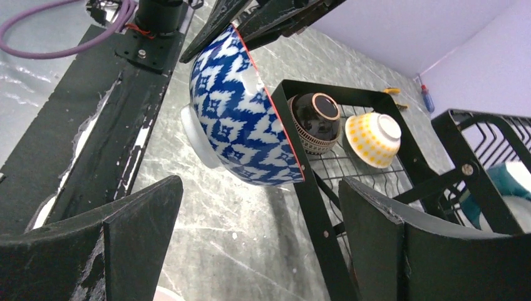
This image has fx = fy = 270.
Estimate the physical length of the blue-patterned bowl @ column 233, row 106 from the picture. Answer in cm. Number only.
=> 9.1
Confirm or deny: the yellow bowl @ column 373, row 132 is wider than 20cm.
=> nope
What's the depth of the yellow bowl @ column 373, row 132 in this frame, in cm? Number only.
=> 49.3
